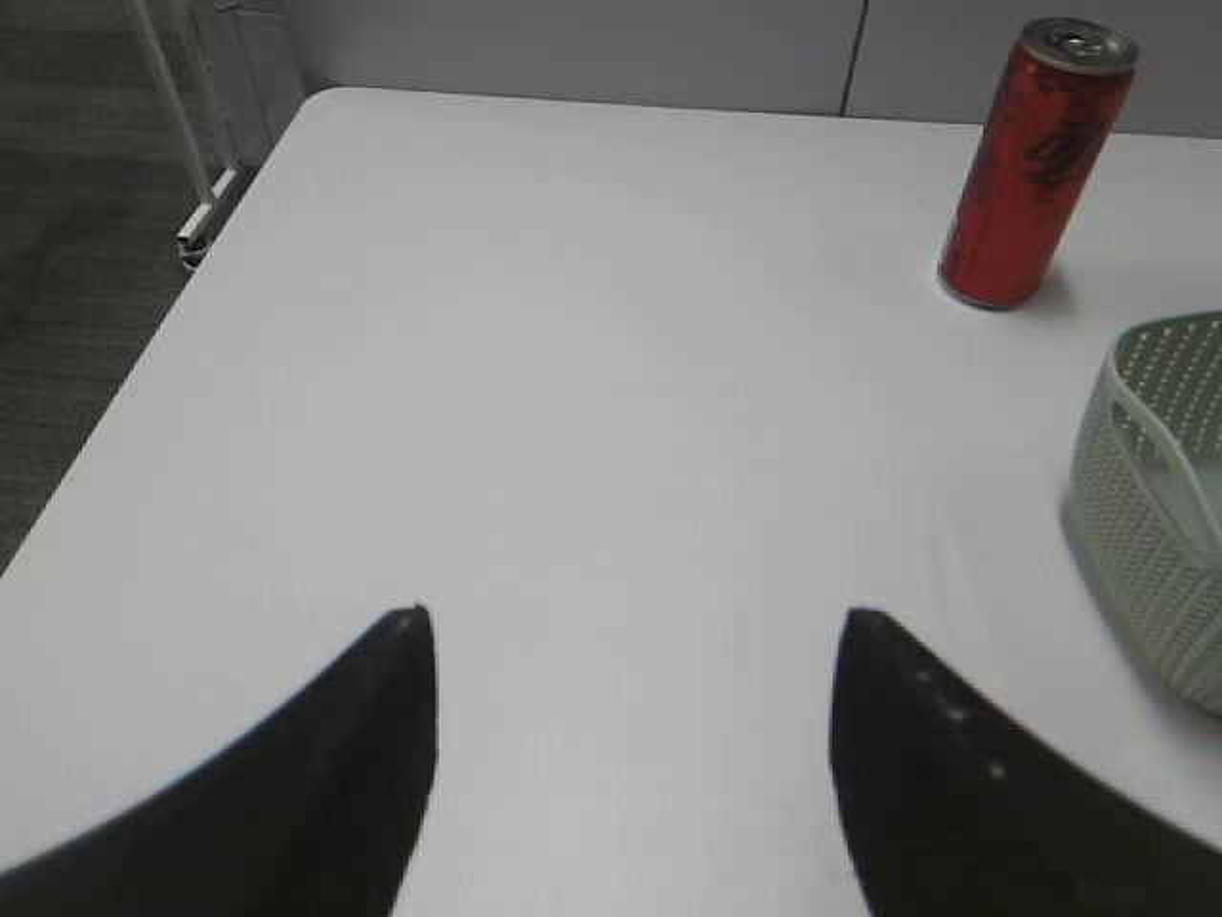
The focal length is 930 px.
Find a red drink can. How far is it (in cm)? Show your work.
Location: (1066, 77)
Opposite edges: (983, 140), (1082, 184)
Size in pixels = √((1082 − 983)² + (184 − 140)²) = 108 px
True size ≈ 5.3 cm
Depth = focal length × true size / size in pixels = 930 × 5.3 / 108 = 45.6 cm
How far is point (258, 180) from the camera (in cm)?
61.2
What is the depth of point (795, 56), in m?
0.643
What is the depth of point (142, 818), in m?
0.074
